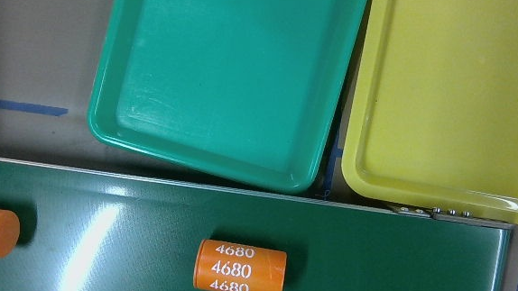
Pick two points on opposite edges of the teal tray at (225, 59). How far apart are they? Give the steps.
True size ≈ 25.1 cm
Edges: (112, 16), (343, 79)
Apparent size = √((343 - 112)² + (79 - 16)²) = 239 px
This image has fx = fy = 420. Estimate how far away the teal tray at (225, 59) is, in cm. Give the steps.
Depth = focal length · true size / apparent size = 420 · 25.1 / 239 = 44.1 cm
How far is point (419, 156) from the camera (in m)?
0.46
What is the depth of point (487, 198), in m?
0.46
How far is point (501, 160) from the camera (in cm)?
46.0
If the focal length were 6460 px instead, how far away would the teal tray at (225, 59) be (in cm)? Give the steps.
Depth = focal length · true size / apparent size = 6460 · 25.1 / 239 = 678.4 cm
